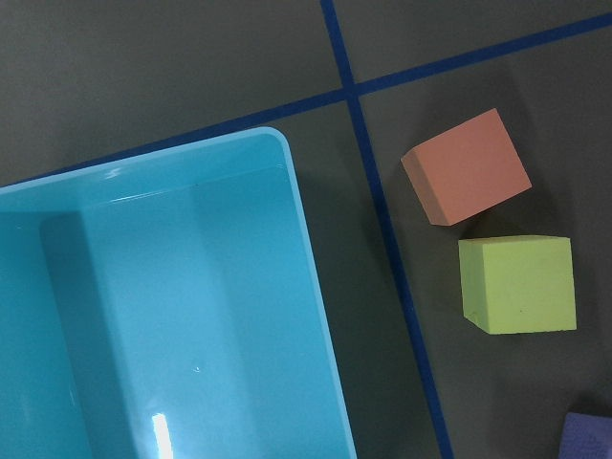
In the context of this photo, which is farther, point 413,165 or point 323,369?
point 323,369

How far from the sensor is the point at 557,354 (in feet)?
1.188

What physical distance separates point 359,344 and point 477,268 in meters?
0.115

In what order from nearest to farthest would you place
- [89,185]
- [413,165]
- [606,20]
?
[89,185] < [413,165] < [606,20]

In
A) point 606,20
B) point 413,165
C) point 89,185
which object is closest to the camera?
point 89,185

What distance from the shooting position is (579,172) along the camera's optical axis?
0.356 meters

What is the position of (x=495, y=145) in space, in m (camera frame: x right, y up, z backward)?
(0.130, 0.059, -0.305)

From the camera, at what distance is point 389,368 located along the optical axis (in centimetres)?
37.0

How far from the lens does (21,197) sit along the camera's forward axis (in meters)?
0.294

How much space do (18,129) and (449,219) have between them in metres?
0.361

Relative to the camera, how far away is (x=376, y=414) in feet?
1.220

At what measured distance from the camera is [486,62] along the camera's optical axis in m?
0.357

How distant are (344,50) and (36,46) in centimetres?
26.0

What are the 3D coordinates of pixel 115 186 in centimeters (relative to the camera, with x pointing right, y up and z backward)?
(-14.0, 3.3, -32.5)

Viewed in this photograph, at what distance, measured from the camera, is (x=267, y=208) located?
1.207 feet

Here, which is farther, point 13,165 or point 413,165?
point 13,165

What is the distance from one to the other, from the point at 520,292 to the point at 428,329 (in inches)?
3.37

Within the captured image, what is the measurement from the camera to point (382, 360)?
1.213 ft

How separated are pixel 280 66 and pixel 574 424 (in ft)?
1.221

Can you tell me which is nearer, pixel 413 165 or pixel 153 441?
pixel 413 165

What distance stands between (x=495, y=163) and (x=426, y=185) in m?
0.048

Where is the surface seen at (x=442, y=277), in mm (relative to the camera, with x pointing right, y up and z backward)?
(112, -38, -365)

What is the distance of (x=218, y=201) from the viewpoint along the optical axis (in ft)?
1.210
